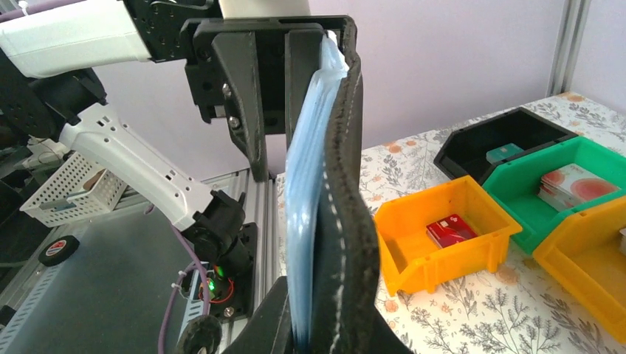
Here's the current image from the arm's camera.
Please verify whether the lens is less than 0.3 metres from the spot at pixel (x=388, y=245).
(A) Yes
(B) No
(B)
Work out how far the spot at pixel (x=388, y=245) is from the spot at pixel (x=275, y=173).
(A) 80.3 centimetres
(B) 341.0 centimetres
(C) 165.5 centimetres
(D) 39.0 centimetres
(D)
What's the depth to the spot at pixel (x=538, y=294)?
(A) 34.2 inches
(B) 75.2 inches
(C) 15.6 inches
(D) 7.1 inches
(C)
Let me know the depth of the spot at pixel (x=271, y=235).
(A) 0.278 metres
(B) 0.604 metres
(B)
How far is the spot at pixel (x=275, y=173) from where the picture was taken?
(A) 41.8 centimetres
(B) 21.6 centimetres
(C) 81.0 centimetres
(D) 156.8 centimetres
(C)
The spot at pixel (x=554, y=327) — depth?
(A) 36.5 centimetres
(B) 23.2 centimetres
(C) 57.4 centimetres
(A)
